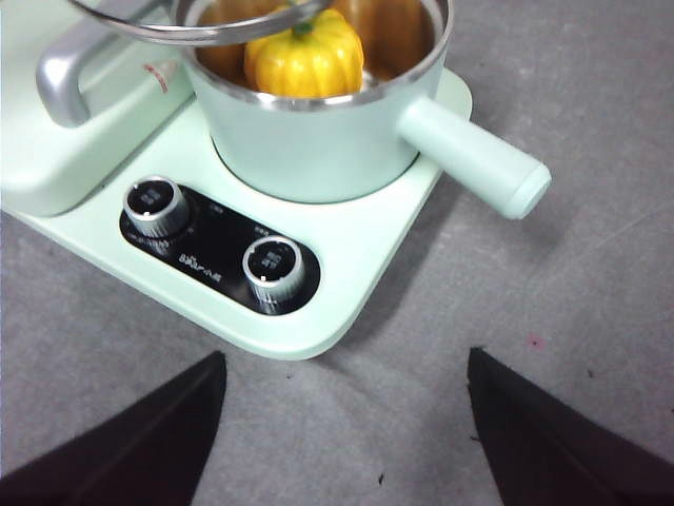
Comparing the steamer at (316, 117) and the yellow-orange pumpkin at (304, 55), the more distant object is the yellow-orange pumpkin.
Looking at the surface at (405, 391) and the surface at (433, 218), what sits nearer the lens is the surface at (405, 391).
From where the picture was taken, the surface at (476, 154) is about 24.3 cm away.
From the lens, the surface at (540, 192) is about 23.8 cm away.
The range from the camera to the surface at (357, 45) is 31.5 cm.
